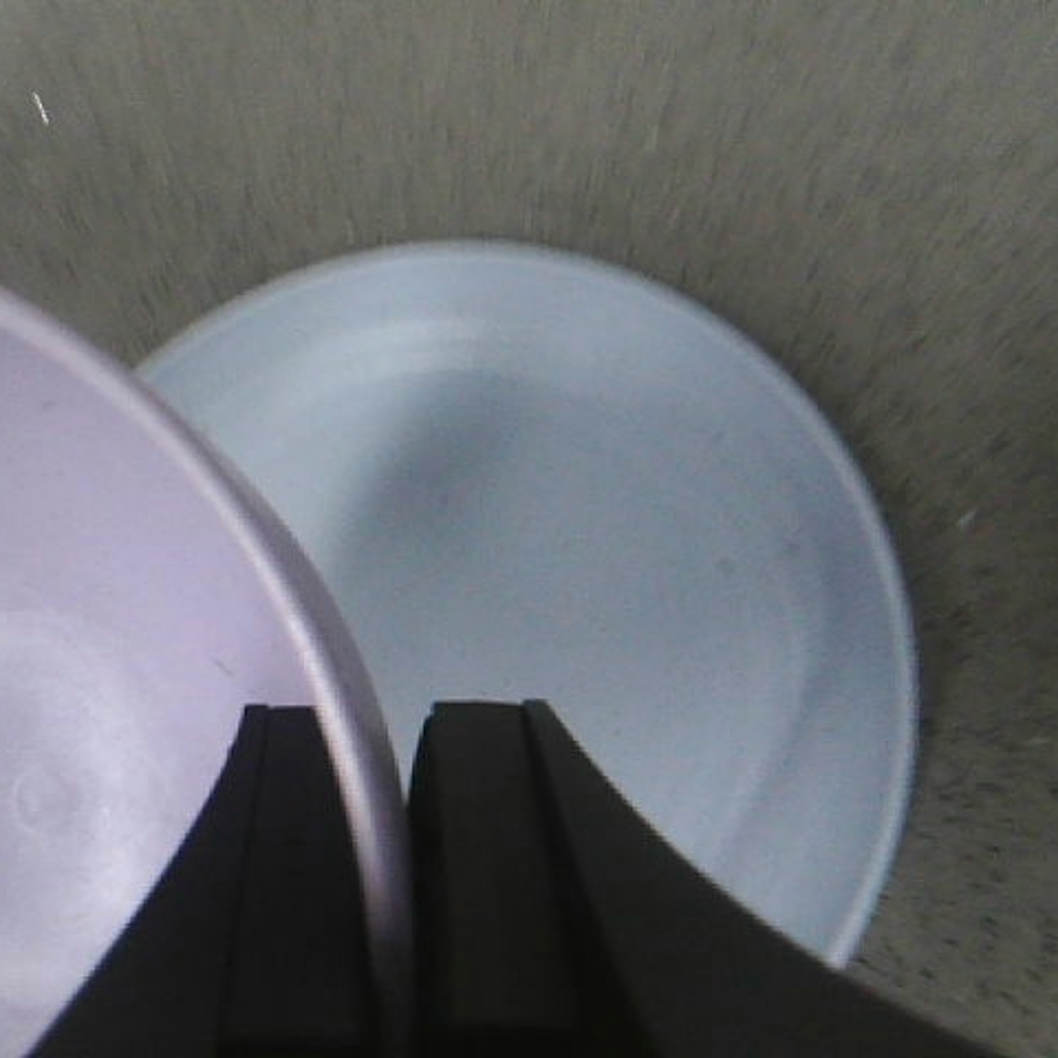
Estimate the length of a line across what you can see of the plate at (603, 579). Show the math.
True span ~ 19.4 cm
Edges: (384, 249), (850, 950)
Span in pixels = sqrt((850 - 384)**2 + (950 - 249)**2) = 842 px
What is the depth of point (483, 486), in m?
0.289
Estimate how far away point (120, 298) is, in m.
0.371
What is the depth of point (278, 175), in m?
0.376
